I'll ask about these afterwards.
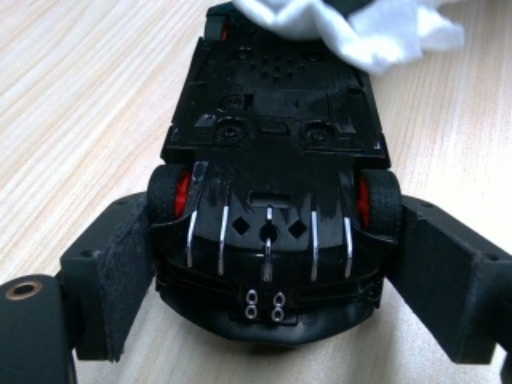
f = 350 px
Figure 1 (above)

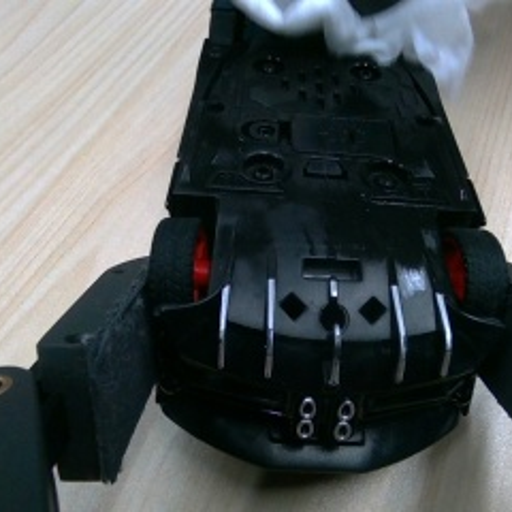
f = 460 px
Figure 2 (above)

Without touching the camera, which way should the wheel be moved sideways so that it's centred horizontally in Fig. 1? right
